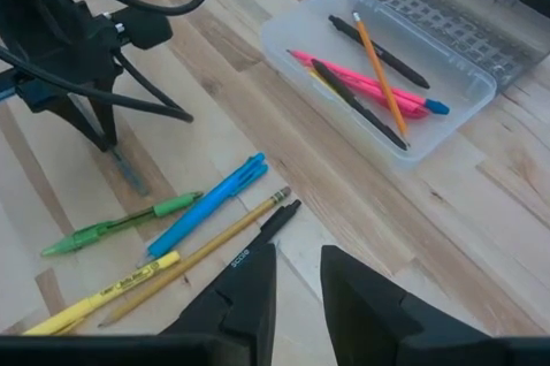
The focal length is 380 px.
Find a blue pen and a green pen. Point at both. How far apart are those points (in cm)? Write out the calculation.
Blue pen: at (253, 169), depth ≈ 34.3 cm
Green pen: at (90, 234), depth ≈ 31.5 cm
Offset across the image ≈ 14.8 cm
Depth offset = 34.3 − 31.5 = 2.8 cm
Distance = √(offset across the image² + depth offset²) = √(14.8² + 2.8²) = 15.1 cm
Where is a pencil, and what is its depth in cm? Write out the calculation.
Location: (155, 286)
Edge pixels: (99, 326), (289, 190)
Apparent size = √((289 − 99)² + (326 − 190)²) = 234 px
Physical size ≈ 19.0 cm
Distance = focal length × physical size ÷ apparent size = 380 × 19.0 ÷ 234 = 30.9 cm
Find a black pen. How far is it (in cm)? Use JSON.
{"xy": [350, 31], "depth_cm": 42.7}
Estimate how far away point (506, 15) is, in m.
0.434
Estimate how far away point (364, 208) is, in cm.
33.5
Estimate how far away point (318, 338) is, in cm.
28.3
